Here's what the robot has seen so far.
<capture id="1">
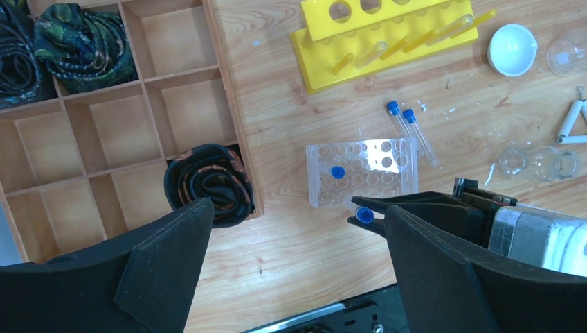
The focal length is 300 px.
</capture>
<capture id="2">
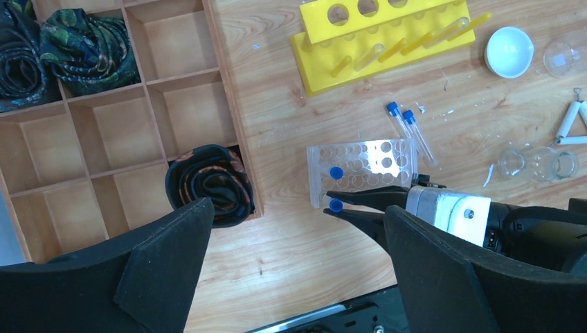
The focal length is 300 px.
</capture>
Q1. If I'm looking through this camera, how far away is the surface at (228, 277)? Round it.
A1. In camera coordinates, the surface at (228, 277) has a depth of 39cm.

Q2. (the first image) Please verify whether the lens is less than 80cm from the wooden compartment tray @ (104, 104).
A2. Yes

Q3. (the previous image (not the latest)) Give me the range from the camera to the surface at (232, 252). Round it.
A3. The range from the camera to the surface at (232, 252) is 39cm.

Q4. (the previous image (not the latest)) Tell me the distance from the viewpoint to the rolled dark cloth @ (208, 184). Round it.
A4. The rolled dark cloth @ (208, 184) lies at roughly 32cm from the camera.

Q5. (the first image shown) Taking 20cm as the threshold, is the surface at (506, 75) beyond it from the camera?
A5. Yes

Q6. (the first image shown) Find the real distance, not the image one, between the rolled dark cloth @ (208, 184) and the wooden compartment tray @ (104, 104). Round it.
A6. The rolled dark cloth @ (208, 184) and the wooden compartment tray @ (104, 104) sit about 17cm from each other.

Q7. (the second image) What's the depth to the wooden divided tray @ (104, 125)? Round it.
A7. Along the camera's viewing axis, the wooden divided tray @ (104, 125) is 36cm out.

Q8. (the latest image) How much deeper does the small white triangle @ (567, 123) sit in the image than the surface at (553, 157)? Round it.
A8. Seen from the camera, the small white triangle @ (567, 123) lies further off than the surface at (553, 157) by about 7cm.

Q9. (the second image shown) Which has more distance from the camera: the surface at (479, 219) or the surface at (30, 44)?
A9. Measured from the camera, the farther of the surface at (30, 44) and the surface at (479, 219) is the surface at (30, 44).

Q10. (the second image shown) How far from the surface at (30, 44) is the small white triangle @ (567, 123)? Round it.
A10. Between the small white triangle @ (567, 123) and the surface at (30, 44), the distance is 66cm.

